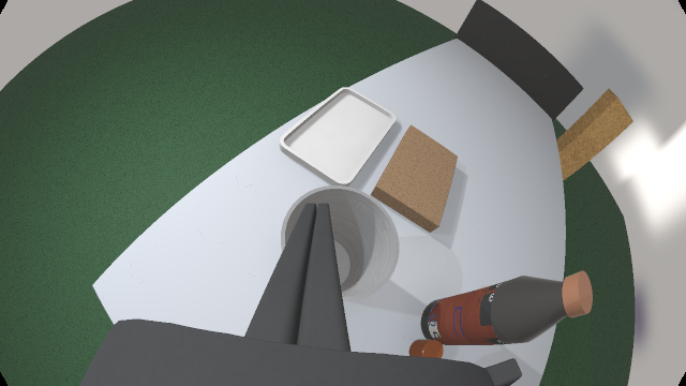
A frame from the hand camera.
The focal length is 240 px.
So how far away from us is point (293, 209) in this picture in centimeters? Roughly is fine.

17 cm.

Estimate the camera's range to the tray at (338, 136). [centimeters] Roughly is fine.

33 cm.

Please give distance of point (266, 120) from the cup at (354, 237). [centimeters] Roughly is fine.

104 cm.

